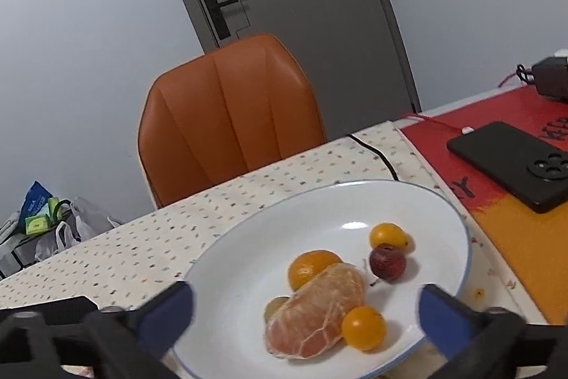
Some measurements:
(1) Would the red fruit located at column 387, row 260 make it through a 49 mm-wide passage?
Solution: Yes.
(2) Of the red fruit located at column 387, row 260 and the white plate located at column 239, row 272, which lies nearer to the camera?
Solution: The red fruit.
